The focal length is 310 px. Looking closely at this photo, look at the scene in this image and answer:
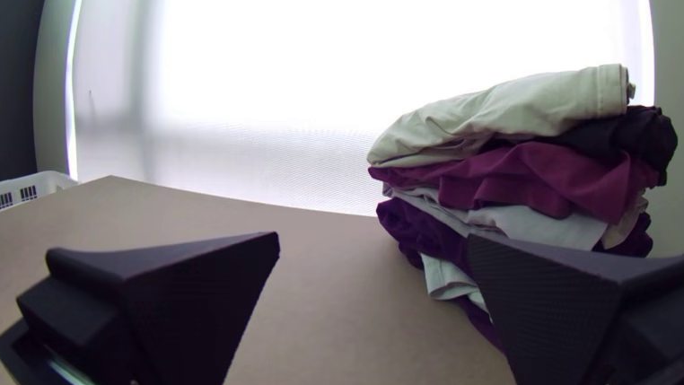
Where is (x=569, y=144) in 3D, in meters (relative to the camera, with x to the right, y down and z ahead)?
(0.178, -0.034, 0.193)

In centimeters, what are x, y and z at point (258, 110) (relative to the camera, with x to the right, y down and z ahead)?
(-19.4, -18.2, 66.8)

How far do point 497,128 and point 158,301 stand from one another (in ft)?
0.867

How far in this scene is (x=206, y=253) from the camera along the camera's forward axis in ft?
0.228

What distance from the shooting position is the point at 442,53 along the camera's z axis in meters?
0.551

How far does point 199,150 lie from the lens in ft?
2.410

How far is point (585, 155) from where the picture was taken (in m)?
0.181

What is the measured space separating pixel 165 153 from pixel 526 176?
2.815 feet

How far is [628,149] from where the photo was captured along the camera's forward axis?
15.0 centimetres

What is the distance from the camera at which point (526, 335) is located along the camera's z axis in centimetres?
6.5

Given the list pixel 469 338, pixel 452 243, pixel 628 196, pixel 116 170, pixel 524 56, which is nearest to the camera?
pixel 628 196

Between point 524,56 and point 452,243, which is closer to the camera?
point 452,243

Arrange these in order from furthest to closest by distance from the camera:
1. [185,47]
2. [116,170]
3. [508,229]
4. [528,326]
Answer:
[116,170]
[185,47]
[508,229]
[528,326]

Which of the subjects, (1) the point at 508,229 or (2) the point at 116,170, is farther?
(2) the point at 116,170

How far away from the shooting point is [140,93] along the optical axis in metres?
0.744

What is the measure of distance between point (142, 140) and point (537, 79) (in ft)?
3.160

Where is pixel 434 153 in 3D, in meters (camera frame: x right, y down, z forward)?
(0.099, -0.042, 0.318)

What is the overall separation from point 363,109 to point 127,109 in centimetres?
74.3

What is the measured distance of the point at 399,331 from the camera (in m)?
0.278

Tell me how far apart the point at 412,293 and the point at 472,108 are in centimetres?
21.8

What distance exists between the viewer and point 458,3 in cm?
51.0

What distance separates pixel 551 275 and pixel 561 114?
19.7 centimetres

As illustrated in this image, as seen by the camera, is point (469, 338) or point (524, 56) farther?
point (524, 56)
